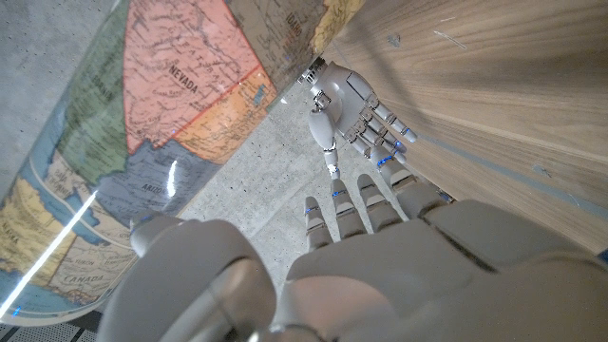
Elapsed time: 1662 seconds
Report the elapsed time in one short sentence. The elapsed time is 1662 seconds.
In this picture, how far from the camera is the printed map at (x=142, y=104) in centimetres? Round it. Approx. 13 centimeters.
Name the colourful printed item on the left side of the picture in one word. Map
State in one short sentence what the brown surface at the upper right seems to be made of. It seems to be made of wood.
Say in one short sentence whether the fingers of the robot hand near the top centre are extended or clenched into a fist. The fingers are extended.
